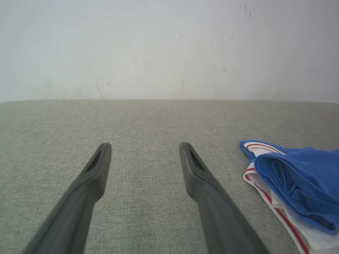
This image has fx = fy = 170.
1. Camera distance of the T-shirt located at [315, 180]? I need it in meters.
0.191 meters
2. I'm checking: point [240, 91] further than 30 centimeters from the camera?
yep
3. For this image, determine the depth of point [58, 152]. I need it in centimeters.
23.4 centimeters
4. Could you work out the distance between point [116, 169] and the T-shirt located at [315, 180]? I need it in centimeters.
22.0 centimeters
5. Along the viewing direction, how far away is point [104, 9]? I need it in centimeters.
41.3 centimeters
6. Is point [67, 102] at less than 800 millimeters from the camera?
yep
